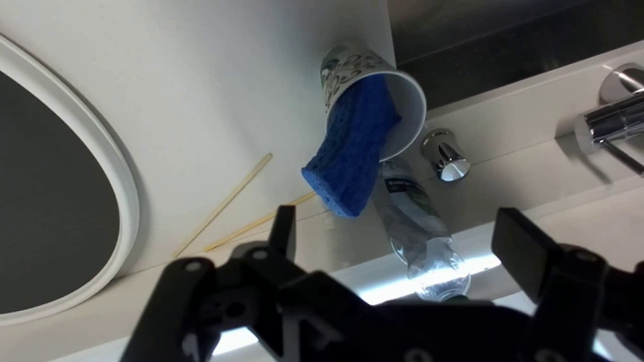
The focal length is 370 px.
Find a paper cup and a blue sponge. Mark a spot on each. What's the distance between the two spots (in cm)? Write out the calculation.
Paper cup: at (352, 63), depth: about 31.6 cm
Blue sponge: at (340, 171), depth: about 28.3 cm
Difference across the image: about 9.4 cm
Depth difference = 31.6 - 28.3 = 3.3 cm
Total distance = sqrt(difference across the image^2 + depth difference^2) = sqrt(9.4^2 + 3.3^2) = 10.0 cm
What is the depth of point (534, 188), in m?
0.470
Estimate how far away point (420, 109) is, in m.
0.313
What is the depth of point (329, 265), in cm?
46.3
